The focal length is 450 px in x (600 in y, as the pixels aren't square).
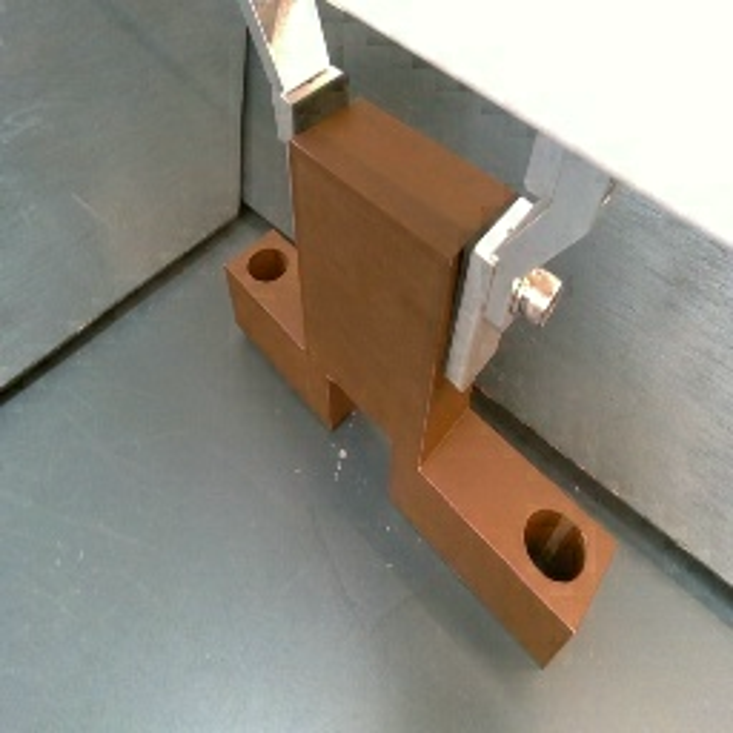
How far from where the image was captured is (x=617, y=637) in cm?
15.9

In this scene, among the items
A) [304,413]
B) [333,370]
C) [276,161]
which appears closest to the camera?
[333,370]

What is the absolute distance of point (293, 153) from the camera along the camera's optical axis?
0.14 metres

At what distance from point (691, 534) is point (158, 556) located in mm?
202

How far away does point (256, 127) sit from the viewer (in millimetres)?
282

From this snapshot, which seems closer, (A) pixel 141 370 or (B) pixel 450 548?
(B) pixel 450 548

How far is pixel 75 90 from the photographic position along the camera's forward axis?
9.20 inches

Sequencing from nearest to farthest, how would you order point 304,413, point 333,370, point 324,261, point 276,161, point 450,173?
point 450,173, point 324,261, point 333,370, point 304,413, point 276,161

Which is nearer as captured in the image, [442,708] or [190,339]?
[442,708]

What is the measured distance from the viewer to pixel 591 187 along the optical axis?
0.09 m

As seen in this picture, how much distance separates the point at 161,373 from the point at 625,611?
0.22m

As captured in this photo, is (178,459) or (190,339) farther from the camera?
(190,339)

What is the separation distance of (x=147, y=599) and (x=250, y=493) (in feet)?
0.16

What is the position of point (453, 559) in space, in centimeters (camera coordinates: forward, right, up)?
(17.1, 3.7, -5.5)

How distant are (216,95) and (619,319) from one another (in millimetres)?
243

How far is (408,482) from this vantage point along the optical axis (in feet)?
0.59

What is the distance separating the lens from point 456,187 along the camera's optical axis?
0.429 feet

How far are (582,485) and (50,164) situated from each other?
0.28m

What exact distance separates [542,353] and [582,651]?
8.7 centimetres

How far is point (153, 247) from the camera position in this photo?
0.25 metres

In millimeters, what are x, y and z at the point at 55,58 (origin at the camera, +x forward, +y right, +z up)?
(229, -156, 120)

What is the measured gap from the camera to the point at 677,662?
6.07 inches

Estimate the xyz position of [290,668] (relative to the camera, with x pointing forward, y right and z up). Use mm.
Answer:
(155, -23, -78)
